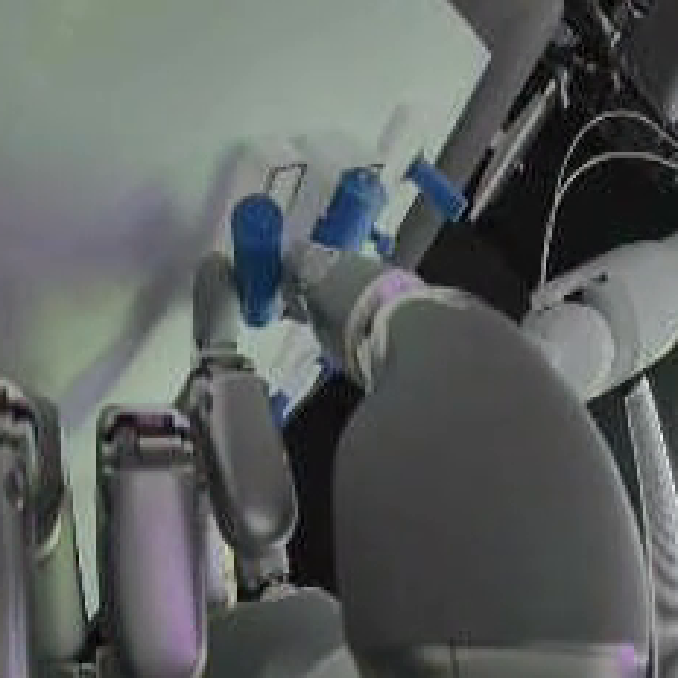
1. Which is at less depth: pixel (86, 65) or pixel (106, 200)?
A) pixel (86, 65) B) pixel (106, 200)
A
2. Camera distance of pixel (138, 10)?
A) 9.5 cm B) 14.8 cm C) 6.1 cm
C
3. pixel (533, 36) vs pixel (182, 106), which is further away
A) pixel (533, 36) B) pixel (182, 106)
A
